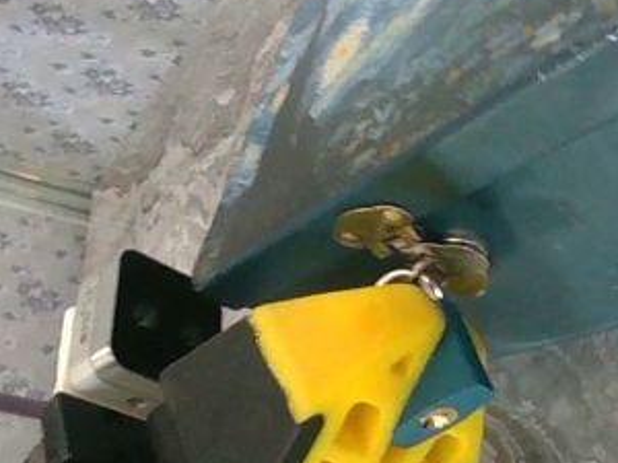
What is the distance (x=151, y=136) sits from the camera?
0.72 metres

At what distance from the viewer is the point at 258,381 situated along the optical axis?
0.17 m

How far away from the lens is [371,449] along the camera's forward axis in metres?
0.16

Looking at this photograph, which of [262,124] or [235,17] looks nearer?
[262,124]

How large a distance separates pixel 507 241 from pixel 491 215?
0.01 m

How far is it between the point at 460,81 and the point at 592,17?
31 millimetres

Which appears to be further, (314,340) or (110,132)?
(110,132)

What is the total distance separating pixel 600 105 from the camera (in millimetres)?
136

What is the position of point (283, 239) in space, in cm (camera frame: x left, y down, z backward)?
(0.6, 0.2, -19.7)

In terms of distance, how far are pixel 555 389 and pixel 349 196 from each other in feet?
0.37

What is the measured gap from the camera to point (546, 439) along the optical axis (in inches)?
9.59

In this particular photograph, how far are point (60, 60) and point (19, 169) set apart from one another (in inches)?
7.76

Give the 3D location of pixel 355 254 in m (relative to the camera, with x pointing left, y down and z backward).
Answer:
(-0.011, 0.006, -0.192)

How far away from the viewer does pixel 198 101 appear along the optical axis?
0.62 metres

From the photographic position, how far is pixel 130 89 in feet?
2.58

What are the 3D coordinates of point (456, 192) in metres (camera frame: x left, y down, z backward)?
(-0.029, -0.007, -0.166)

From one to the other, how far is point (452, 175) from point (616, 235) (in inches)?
1.47

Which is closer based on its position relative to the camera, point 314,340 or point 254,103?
point 314,340

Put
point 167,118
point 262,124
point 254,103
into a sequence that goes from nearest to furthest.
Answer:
point 262,124 < point 254,103 < point 167,118

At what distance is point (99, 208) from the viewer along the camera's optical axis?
0.82m

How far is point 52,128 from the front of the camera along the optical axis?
84.2 centimetres

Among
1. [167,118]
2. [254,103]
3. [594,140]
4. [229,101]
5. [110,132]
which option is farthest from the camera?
[110,132]

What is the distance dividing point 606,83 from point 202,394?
0.343 ft
